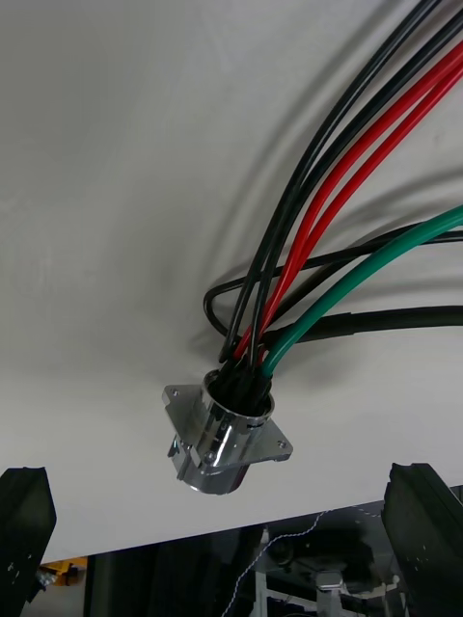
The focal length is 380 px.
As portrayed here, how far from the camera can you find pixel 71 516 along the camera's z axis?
0.717 ft

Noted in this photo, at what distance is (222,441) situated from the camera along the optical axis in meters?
0.099

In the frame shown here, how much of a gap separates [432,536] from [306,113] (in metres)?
0.091

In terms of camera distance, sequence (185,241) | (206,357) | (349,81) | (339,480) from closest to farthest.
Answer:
(349,81) < (185,241) < (206,357) < (339,480)

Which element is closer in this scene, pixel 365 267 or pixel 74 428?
pixel 365 267

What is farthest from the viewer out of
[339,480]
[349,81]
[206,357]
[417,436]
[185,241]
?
[339,480]

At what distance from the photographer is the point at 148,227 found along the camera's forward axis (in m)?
0.086

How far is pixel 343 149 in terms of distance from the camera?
6.9cm

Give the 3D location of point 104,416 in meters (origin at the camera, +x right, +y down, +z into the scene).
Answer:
(-0.047, 0.042, 0.143)

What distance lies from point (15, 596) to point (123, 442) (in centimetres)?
7.3

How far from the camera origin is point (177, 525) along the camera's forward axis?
0.735 ft

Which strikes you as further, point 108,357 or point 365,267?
point 108,357

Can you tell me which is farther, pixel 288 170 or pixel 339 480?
pixel 339 480

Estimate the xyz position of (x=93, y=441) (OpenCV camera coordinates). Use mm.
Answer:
(-56, 56, 156)

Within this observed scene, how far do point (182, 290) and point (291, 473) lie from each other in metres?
0.115

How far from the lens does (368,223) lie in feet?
0.270

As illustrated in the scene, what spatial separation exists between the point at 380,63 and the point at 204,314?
6.8cm

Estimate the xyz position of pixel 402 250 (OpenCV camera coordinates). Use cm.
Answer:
(3.5, -1.1, 7.5)

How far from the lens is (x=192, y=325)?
0.351 ft

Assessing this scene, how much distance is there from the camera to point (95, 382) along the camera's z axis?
128 millimetres

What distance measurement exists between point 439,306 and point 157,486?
156mm

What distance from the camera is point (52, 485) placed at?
0.621ft
